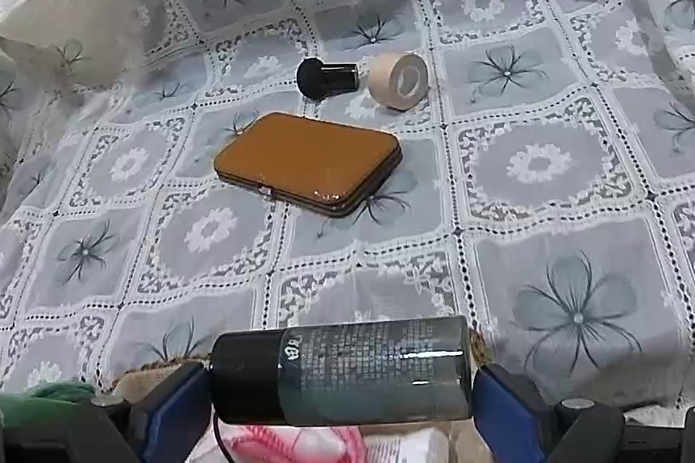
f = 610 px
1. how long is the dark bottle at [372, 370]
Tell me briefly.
It measures roughly 0.06m.
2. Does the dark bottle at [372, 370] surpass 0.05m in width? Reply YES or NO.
NO
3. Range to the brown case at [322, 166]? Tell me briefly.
Roughly 0.43m from the viewpoint.
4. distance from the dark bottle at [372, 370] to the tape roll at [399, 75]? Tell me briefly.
Roughly 0.38m.
